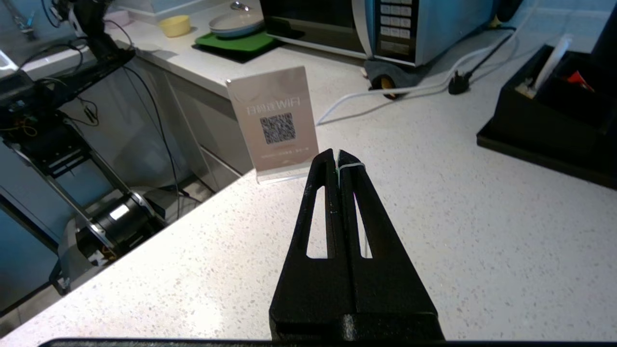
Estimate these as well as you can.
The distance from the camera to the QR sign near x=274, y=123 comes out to 409 millimeters.
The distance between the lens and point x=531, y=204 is 362 millimeters.
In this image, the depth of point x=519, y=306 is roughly 283 millimeters.
